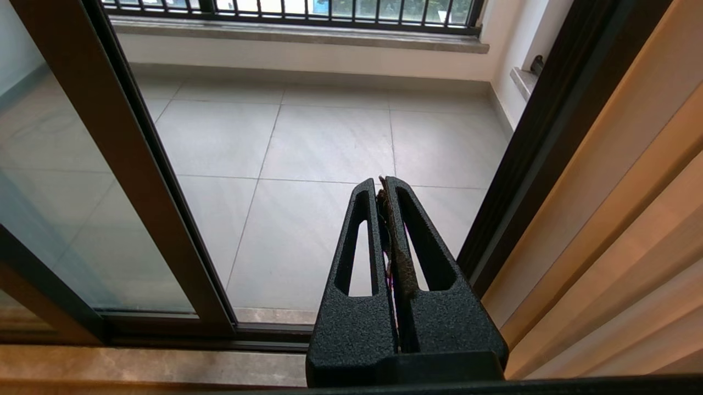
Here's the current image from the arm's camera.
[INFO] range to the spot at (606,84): 15.9in
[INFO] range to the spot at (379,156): 64.4in
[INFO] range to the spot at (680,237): 14.3in
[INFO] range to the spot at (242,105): 72.6in
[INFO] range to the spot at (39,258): 30.5in
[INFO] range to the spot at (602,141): 16.9in
